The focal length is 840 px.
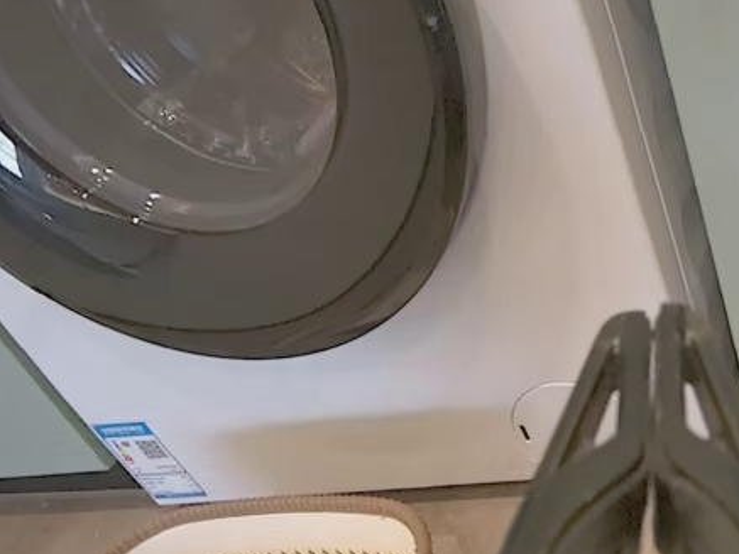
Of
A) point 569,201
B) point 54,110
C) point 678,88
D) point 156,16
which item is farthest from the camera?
point 54,110

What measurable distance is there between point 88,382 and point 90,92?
0.30m

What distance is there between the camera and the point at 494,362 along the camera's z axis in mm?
674

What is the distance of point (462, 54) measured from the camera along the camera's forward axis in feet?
1.60

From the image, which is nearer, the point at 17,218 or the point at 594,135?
the point at 594,135

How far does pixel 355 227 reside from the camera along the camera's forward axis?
59.3 cm

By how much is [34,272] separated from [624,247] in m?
0.47

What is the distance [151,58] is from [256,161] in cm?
10.1

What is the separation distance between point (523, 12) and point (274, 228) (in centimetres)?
25.3

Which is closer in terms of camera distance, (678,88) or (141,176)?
(678,88)

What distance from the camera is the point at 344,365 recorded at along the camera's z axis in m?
0.74

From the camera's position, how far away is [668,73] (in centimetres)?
47.1

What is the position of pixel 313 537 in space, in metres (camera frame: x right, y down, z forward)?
(-0.036, 0.197, 0.685)

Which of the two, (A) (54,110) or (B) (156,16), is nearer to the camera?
(B) (156,16)

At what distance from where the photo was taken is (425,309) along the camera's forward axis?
0.67 m

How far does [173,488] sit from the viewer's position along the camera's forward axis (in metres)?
0.96

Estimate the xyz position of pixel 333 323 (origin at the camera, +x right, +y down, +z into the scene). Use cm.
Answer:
(-2.3, 3.4, 65.1)

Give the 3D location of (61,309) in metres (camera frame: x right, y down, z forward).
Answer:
(-0.251, 0.025, 0.825)

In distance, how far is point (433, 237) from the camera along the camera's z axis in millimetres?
559

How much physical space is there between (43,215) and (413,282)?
31.3cm

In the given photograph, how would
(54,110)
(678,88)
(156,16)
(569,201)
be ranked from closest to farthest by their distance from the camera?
(678,88) → (569,201) → (156,16) → (54,110)

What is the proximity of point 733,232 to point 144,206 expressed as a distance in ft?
1.50

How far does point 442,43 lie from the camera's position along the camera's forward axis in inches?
18.88
